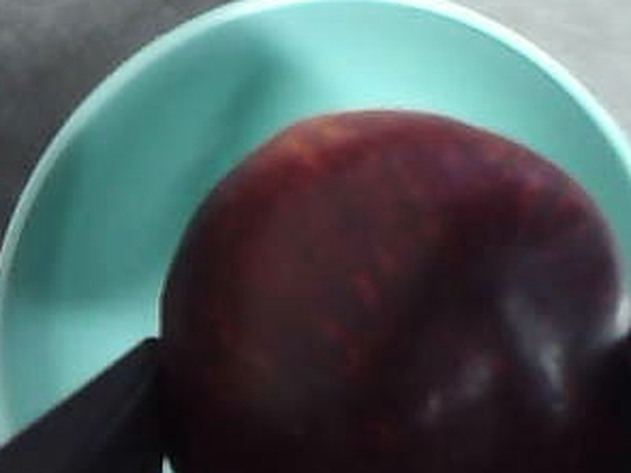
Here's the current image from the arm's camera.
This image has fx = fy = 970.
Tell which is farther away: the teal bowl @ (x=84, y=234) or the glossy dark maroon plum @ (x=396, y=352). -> The teal bowl is further.
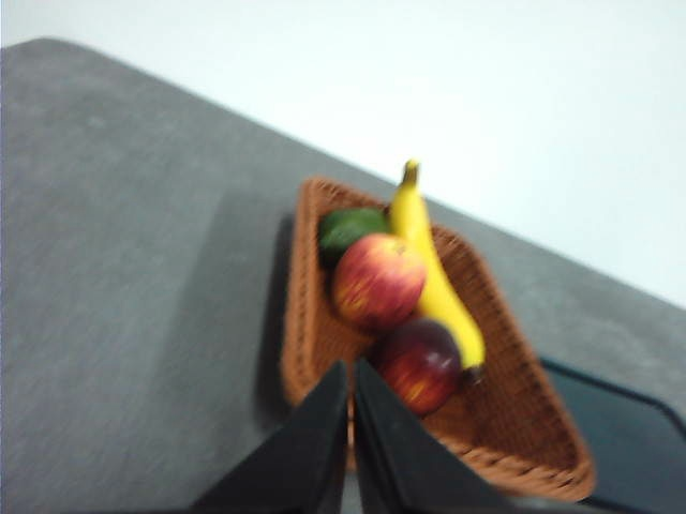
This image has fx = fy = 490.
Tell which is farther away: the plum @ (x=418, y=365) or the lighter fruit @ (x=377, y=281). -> The lighter fruit is further.
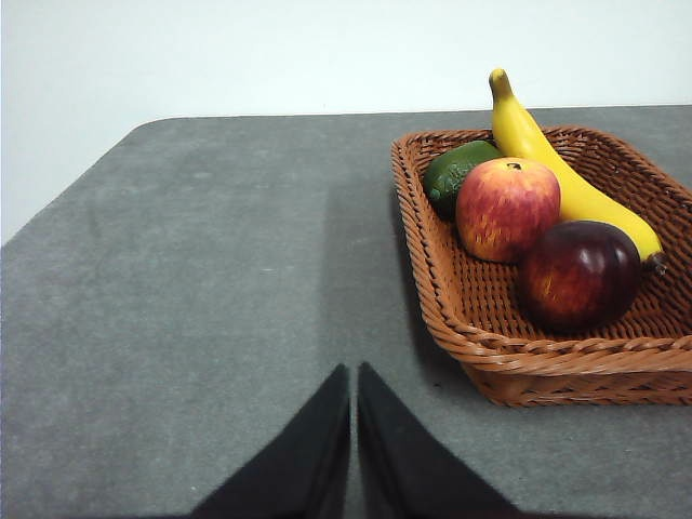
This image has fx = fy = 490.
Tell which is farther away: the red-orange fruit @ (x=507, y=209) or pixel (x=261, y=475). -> The red-orange fruit @ (x=507, y=209) is further.
